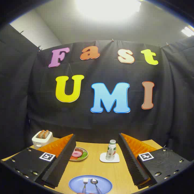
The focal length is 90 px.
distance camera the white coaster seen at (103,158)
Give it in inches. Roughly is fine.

19

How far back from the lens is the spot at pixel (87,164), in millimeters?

410

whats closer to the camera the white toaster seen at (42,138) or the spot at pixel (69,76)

white toaster seen at (42,138)

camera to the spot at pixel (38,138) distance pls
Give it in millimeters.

434

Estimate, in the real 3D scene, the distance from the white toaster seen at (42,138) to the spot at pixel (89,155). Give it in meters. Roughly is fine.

0.38

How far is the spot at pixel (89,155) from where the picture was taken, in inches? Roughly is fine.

20

